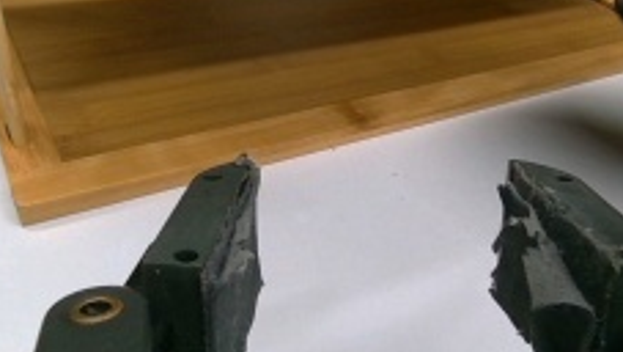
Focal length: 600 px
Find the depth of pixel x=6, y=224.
22.3 cm.

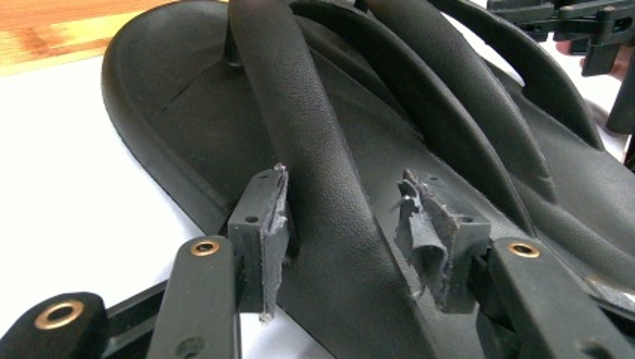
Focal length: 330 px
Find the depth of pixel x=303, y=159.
9.0 cm.

